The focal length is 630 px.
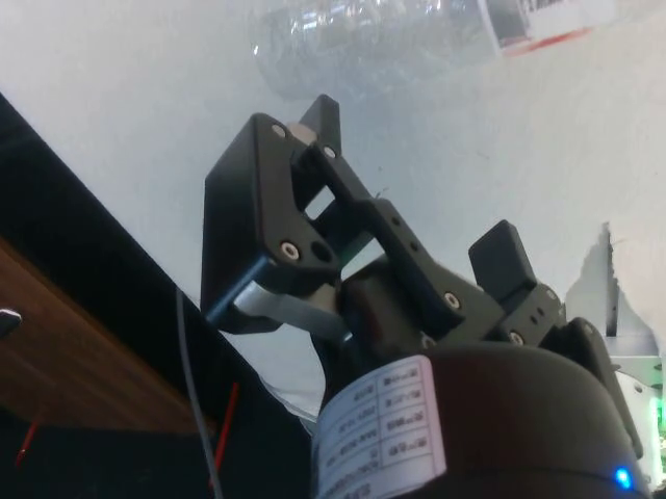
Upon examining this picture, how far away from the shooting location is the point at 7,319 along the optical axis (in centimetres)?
79.0

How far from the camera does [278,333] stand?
0.65 m

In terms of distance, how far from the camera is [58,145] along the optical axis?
45.8cm

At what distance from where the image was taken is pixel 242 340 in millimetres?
678

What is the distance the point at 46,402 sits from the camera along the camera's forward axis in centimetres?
106.3

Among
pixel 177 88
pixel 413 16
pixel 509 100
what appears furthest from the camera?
pixel 177 88

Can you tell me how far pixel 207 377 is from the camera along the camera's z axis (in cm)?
105.8

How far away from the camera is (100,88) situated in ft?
1.33

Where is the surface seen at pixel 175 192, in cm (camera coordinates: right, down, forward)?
(-12.2, -5.2, 48.4)

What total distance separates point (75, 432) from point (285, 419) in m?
0.40

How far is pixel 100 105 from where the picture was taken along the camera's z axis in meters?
0.42

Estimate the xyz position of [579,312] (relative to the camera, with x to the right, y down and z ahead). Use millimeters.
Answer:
(203, 43, 530)

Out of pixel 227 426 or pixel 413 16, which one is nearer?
pixel 413 16

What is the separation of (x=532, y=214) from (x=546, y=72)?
0.12m

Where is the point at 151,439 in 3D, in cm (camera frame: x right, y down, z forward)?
(-31.3, 30.5, 108.6)

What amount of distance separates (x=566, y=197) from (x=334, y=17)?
19.5 cm

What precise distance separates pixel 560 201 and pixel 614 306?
13.9 centimetres

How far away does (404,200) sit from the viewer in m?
0.45

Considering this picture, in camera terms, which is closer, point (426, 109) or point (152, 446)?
point (426, 109)

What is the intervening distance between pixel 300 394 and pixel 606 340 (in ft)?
1.19

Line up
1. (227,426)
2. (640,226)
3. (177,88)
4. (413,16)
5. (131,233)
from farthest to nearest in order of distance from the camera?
(227,426), (131,233), (640,226), (177,88), (413,16)

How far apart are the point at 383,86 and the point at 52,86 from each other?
0.706 feet

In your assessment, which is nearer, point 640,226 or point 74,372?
point 640,226
